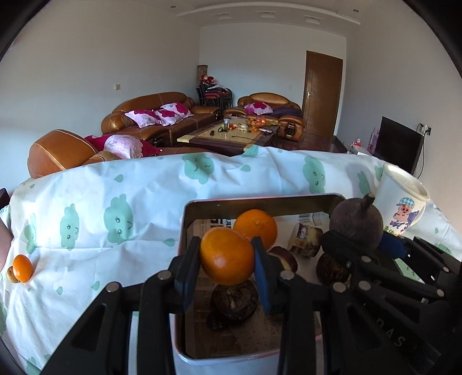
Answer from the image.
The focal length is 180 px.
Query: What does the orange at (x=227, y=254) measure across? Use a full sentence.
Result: In reality, the orange at (x=227, y=254) is 3.2 centimeters wide.
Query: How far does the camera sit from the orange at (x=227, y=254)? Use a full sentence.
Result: In this image, the depth of the orange at (x=227, y=254) is roughly 9.5 centimeters.
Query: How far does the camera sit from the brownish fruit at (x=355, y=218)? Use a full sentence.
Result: The brownish fruit at (x=355, y=218) sits 10.3 centimeters from the camera.
